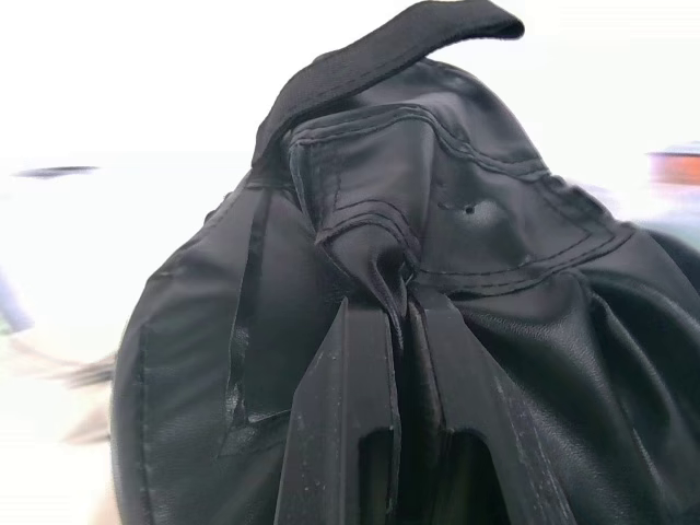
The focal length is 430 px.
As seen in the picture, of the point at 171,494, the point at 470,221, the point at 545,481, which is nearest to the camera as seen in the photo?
the point at 545,481

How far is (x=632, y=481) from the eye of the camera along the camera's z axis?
84 millimetres

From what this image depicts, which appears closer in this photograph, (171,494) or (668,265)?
(171,494)

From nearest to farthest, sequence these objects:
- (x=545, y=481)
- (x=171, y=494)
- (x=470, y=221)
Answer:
(x=545, y=481) < (x=171, y=494) < (x=470, y=221)

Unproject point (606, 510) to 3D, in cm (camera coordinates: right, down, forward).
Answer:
(4.8, 4.6, 7.9)

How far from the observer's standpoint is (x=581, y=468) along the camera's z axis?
0.09 metres

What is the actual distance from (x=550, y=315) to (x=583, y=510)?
0.135ft

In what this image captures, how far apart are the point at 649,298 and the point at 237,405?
106 mm

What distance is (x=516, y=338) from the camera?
9.8cm

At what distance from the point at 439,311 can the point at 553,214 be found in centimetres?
7.4

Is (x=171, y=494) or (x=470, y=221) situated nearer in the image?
(x=171, y=494)

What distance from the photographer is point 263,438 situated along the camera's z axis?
3.53 inches

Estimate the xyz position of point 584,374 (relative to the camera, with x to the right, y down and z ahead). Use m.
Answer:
(0.051, 0.024, 0.093)

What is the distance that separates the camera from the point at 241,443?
0.09 meters

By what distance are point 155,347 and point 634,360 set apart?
0.11 meters

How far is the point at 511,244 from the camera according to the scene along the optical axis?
0.12 metres

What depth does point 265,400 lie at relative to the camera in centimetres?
9.7

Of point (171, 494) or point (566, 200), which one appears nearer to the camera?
point (171, 494)

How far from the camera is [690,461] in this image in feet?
0.29

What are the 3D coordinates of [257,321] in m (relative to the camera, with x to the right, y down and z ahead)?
(-0.023, 0.014, 0.106)

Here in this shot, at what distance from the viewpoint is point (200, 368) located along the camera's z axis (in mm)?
99
